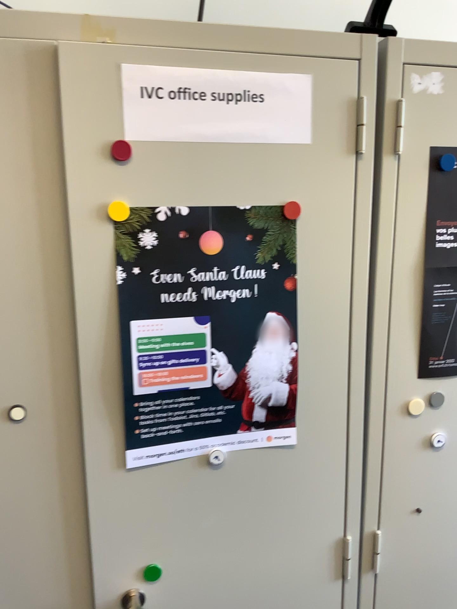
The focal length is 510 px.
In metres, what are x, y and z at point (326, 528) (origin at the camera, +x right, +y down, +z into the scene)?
(0.19, 0.44, 0.97)

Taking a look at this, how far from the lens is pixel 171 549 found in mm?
888

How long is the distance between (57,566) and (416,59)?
3.43 ft

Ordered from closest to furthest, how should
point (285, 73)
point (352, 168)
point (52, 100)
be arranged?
point (52, 100) → point (285, 73) → point (352, 168)

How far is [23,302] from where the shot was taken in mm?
773

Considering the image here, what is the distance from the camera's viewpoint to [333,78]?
2.70 ft

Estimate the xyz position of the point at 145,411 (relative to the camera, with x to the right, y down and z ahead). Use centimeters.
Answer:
(-13, 18, 82)

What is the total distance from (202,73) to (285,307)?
0.39 metres

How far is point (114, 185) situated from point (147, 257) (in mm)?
118

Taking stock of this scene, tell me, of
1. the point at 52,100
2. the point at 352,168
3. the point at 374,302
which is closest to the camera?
the point at 52,100

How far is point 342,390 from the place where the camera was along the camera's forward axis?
3.02ft

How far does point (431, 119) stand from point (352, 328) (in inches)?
15.2

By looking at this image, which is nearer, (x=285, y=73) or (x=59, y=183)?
(x=59, y=183)

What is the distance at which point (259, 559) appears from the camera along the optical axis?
0.94m

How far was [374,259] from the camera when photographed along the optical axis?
907 millimetres

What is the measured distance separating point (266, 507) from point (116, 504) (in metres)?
0.27

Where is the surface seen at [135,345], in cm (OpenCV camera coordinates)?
(-14, 7, 80)

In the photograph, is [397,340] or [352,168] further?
[397,340]

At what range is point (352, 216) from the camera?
872 mm

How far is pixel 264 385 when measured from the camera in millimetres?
863

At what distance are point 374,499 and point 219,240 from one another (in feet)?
1.95

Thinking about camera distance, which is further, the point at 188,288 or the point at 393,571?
the point at 393,571

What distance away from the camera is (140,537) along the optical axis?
34.1 inches
